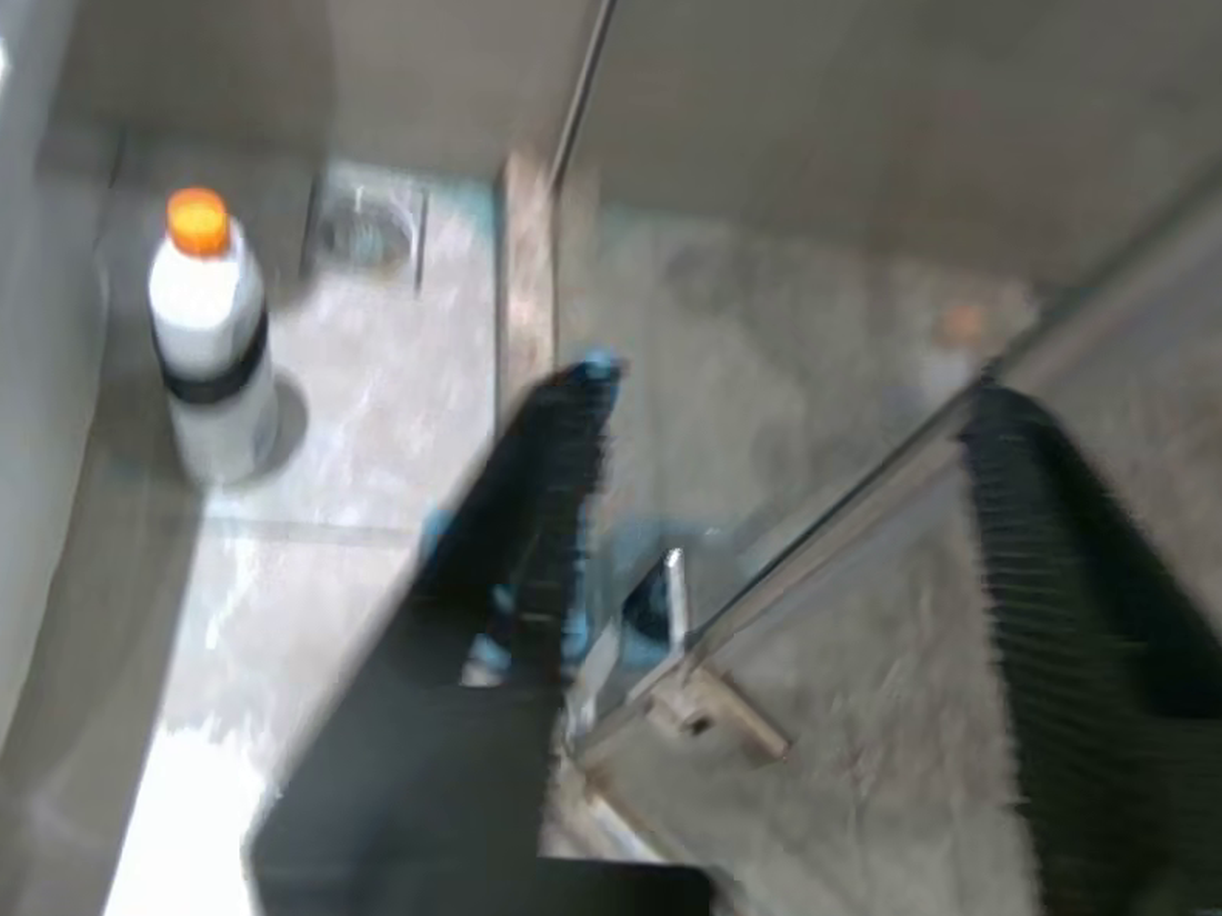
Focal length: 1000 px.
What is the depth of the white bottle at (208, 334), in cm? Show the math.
True size ≈ 5.7 cm
Endpoints: (156, 343), (266, 326)
Size in pixels = √((266 - 156)² + (343 - 326)²) = 111 px
Distance = focal length · true size / size in pixels = 1000 · 5.7 / 111 = 51.4 cm
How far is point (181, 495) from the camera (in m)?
0.675
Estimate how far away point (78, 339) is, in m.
0.651
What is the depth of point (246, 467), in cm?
67.0
